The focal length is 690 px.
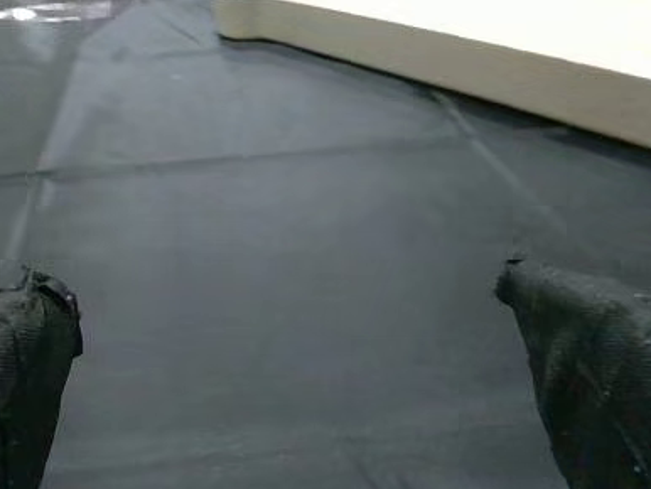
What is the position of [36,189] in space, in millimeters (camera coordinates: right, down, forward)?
(-147, -28, 331)

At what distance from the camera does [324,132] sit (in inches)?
15.45

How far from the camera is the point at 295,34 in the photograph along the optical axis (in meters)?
0.53

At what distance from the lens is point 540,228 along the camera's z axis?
30.6 cm

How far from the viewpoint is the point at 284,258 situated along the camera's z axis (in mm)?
283

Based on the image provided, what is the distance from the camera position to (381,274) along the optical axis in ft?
0.90

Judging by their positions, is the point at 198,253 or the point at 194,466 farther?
the point at 198,253

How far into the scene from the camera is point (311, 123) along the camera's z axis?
402mm

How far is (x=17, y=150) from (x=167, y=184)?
10.4 centimetres

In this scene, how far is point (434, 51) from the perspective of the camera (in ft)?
1.45

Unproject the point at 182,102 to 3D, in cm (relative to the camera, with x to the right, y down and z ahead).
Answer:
(-9.3, -9.3, 43.5)

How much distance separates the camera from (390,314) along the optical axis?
0.829 feet

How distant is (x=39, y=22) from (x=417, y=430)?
1.818ft

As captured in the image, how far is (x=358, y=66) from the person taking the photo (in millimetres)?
496

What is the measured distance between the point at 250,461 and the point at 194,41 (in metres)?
0.43

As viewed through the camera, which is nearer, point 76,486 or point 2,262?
point 76,486

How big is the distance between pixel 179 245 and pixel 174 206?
35mm

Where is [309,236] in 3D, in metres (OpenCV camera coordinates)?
(-0.008, -0.003, 0.297)

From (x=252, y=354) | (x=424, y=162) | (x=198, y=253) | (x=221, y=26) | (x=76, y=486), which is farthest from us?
(x=221, y=26)

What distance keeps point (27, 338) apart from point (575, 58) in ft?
1.18

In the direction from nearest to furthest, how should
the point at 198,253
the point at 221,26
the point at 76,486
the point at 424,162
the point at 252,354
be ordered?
the point at 76,486
the point at 252,354
the point at 198,253
the point at 424,162
the point at 221,26

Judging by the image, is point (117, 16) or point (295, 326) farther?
point (117, 16)

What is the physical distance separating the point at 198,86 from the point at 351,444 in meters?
0.32
